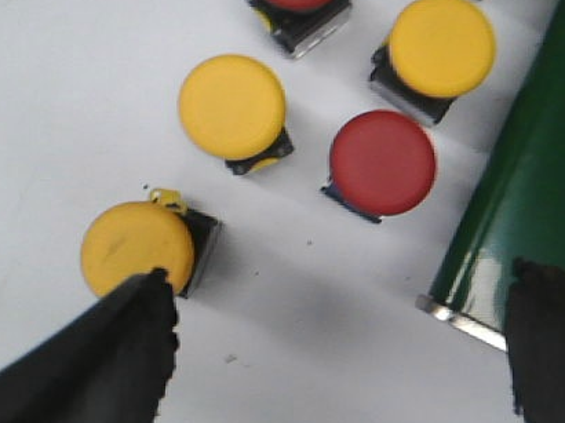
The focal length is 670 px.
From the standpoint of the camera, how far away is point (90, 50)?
0.319 metres

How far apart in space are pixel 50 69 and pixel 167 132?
0.061 m

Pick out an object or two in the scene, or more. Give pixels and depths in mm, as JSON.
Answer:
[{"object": "yellow button", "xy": [138, 250], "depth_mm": 239}, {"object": "red button", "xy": [382, 160], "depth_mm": 235}]

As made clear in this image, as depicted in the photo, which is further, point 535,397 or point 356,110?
point 356,110

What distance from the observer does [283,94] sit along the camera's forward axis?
24.0 cm

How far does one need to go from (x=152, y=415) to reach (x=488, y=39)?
0.586 ft

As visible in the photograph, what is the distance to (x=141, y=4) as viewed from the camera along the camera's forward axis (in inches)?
12.52

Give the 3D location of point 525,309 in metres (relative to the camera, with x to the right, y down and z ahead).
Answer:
(0.042, 0.017, 0.117)

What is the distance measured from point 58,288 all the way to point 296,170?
0.389 feet

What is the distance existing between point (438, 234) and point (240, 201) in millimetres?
93

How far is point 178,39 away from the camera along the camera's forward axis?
31.7 centimetres

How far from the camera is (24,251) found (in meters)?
0.318

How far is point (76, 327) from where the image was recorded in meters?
0.100

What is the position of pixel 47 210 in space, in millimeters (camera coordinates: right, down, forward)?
(-106, -1, 318)

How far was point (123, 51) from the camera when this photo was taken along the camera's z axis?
31.8cm

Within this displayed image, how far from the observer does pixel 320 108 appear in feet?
1.027

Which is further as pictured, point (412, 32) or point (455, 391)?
point (455, 391)

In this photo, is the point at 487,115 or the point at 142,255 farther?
the point at 487,115
